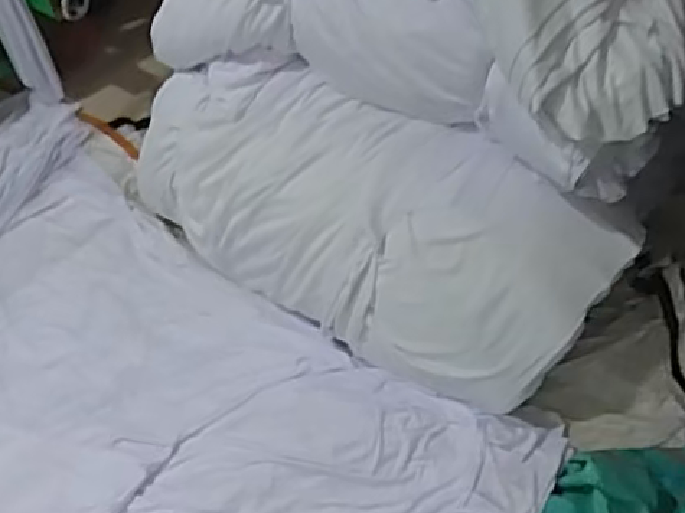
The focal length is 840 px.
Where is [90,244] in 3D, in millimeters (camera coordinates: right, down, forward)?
(-479, -23, 1588)

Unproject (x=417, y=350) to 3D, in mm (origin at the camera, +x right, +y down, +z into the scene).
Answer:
(112, 141, 1256)

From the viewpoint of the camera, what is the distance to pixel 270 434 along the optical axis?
1.328 m

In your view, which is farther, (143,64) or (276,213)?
(143,64)

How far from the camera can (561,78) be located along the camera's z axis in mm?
1073

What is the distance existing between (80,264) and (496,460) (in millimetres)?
837

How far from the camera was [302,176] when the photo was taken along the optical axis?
129.2 cm

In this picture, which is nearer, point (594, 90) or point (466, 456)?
point (594, 90)

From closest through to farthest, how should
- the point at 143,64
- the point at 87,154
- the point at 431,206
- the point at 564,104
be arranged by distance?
the point at 564,104 < the point at 431,206 < the point at 87,154 < the point at 143,64

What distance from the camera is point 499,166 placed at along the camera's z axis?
1256 millimetres

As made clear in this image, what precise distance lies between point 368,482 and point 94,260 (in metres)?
0.673

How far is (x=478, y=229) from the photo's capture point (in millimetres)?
1217

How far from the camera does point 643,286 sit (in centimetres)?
141.9

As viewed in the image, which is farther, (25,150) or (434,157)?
(25,150)

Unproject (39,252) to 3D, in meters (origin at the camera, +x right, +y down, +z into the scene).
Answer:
(-0.576, -0.007, 1.591)

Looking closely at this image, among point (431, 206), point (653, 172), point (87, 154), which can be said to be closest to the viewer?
point (431, 206)

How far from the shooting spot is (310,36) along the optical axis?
4.242 ft

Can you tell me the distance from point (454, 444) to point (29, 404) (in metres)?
0.717

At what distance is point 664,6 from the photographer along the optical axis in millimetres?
1110

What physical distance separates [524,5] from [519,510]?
704mm

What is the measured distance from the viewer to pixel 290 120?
1.323m

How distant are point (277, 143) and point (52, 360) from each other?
0.561 m

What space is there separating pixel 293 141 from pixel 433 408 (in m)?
0.476
